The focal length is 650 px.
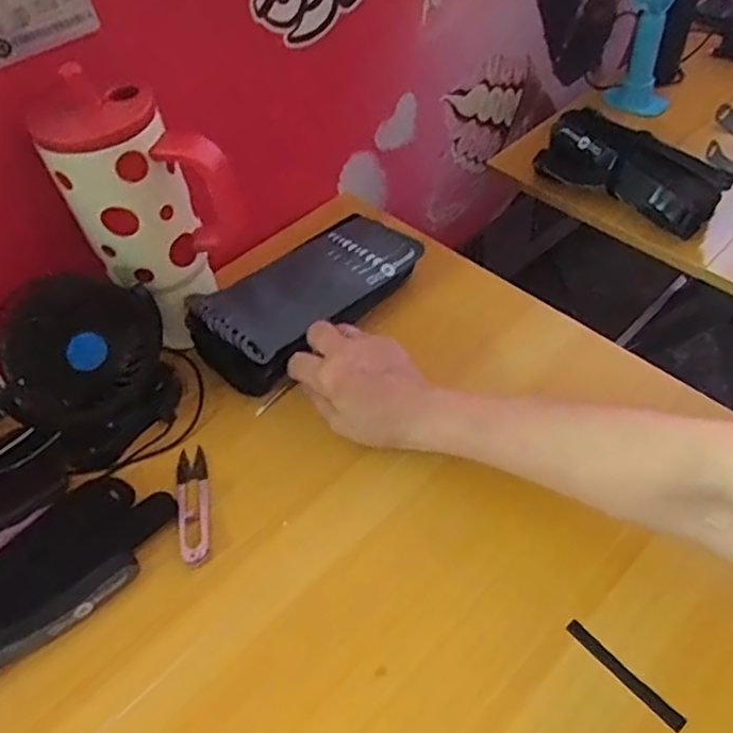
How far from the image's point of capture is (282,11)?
58.0 cm

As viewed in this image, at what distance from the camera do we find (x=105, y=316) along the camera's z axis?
514mm

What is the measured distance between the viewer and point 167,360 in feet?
1.98

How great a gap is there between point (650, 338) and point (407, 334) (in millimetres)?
833

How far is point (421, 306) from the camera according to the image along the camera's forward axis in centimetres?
58.7

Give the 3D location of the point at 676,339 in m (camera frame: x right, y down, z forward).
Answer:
(0.589, -0.050, 1.197)

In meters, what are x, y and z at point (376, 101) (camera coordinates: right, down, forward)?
(0.013, -0.284, 0.714)

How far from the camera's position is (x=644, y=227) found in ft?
2.33

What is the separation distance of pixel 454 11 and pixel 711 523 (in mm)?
598

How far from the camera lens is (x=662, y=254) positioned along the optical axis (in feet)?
2.32

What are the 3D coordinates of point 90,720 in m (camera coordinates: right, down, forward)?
(-0.174, 0.226, 0.426)

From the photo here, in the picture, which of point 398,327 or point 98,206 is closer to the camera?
point 98,206

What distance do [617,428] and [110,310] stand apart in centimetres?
37.7

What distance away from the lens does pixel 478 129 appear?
85.3 cm

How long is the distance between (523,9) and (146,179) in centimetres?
53.7

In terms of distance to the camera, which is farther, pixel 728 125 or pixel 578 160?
pixel 728 125

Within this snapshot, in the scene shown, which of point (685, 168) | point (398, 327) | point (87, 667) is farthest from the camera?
point (685, 168)

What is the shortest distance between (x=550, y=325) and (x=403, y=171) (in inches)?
13.07

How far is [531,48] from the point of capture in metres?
0.82

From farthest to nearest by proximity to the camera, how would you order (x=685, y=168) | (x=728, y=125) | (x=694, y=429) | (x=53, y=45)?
(x=728, y=125), (x=685, y=168), (x=53, y=45), (x=694, y=429)

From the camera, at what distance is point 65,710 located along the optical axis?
42.6 cm

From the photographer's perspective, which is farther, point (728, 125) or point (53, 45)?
point (728, 125)

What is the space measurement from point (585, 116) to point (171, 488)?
0.62 m
